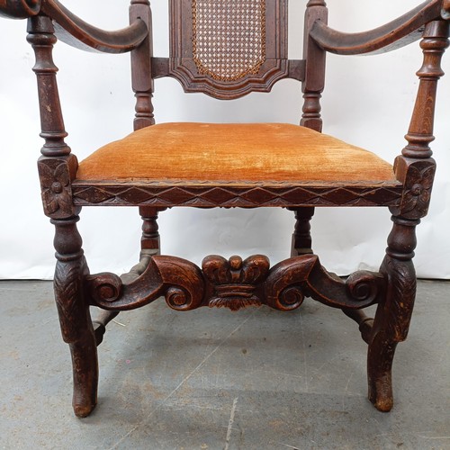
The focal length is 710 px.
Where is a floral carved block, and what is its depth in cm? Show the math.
Position in the image: (57, 185)
Endpoints: (56, 157), (58, 218)
Apparent size = sqrt((58 - 56)^2 + (218 - 157)^2) = 61 px
True size ≈ 9.2 cm
Distance from the camera = focal length * true size / apparent size = 710 * 9.2 / 61 = 107.1 cm
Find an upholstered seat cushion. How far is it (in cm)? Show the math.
Position in the image: (233, 155)
Endpoints: (87, 157), (390, 166)
Apparent size = sqrt((390 - 87)^2 + (166 - 157)^2) = 303 px
True size ≈ 47.1 cm
Distance from the camera = focal length * true size / apparent size = 710 * 47.1 / 303 = 110.4 cm
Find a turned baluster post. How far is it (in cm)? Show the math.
Position in the image: (65, 220)
Endpoints: (38, 15), (86, 415)
Apparent size = sqrt((86 - 38)^2 + (415 - 15)^2) = 403 px
True size ≈ 63.2 cm
Distance from the camera = focal length * true size / apparent size = 710 * 63.2 / 403 = 111.3 cm
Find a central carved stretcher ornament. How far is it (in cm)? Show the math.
Position in the image: (234, 284)
Endpoints: (88, 284), (382, 284)
Apparent size = 382 - 88 = 294 px
True size ≈ 48.5 cm
Distance from the camera = focal length * true size / apparent size = 710 * 48.5 / 294 = 117.1 cm
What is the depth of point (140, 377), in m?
1.35
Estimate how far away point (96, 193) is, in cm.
108.8
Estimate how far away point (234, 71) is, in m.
1.50
